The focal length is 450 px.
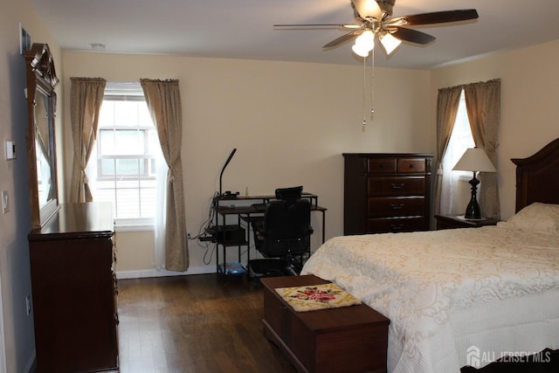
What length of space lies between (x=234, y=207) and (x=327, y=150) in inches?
54.6

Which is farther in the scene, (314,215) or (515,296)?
(314,215)

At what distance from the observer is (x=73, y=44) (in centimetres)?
446

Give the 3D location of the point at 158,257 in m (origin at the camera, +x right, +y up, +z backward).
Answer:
(-1.36, -0.80, -5.06)

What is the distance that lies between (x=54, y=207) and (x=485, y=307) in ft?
10.1

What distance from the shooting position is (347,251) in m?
3.34

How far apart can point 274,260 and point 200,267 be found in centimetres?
87

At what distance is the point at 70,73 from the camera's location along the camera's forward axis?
4.73 metres

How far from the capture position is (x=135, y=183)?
201 inches

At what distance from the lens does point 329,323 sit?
8.29ft

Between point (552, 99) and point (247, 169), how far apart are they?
10.5 feet

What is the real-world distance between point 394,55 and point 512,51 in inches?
46.8

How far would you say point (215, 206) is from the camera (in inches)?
203

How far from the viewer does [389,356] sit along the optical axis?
2.57m

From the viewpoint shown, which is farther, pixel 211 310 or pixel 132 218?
pixel 132 218

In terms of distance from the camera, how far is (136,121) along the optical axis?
5.02 metres

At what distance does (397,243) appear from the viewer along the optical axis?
11.3 ft

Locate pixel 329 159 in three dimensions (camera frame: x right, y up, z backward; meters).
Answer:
(0.63, 0.34, -5.62)

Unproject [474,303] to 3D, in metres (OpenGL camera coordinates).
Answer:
(1.09, -0.65, -2.51)

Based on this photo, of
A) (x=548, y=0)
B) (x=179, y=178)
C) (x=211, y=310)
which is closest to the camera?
(x=548, y=0)

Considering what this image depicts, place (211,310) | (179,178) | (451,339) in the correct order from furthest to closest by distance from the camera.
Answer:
1. (179,178)
2. (211,310)
3. (451,339)

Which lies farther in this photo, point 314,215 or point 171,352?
point 314,215

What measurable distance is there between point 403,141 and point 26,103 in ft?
14.5
